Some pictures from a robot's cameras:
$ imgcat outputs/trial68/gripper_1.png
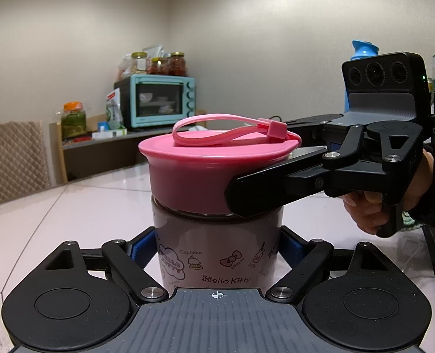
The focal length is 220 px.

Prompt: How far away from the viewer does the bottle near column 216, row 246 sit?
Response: Around 9.9 cm.

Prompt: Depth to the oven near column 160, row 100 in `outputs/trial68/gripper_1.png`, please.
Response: It's 122.6 cm away.

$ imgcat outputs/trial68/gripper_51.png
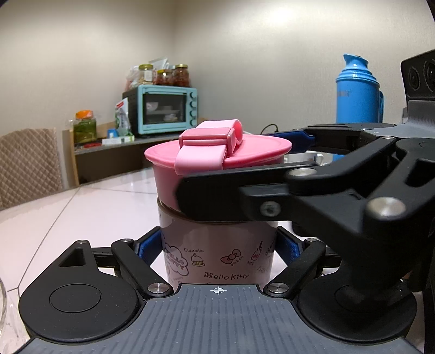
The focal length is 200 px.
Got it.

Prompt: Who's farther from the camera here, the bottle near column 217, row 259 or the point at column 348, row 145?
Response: It would be the point at column 348, row 145.

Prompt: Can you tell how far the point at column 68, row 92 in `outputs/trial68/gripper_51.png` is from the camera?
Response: Depth: 92.6 cm.

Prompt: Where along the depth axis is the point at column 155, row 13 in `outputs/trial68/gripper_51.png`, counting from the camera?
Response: Close to 118.6 cm.

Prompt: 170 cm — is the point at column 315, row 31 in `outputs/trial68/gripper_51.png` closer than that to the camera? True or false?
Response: True

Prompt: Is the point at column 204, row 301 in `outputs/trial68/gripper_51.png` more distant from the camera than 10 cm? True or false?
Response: False

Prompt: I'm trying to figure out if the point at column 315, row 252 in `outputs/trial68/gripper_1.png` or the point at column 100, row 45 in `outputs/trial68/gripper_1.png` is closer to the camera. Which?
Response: That would be the point at column 315, row 252 in `outputs/trial68/gripper_1.png`.

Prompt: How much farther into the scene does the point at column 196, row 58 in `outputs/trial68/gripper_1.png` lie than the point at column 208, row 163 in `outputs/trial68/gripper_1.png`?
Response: 120.8 cm behind.

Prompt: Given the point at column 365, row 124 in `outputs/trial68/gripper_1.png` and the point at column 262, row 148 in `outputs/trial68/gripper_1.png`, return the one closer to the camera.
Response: It looks like the point at column 262, row 148 in `outputs/trial68/gripper_1.png` is nearer.

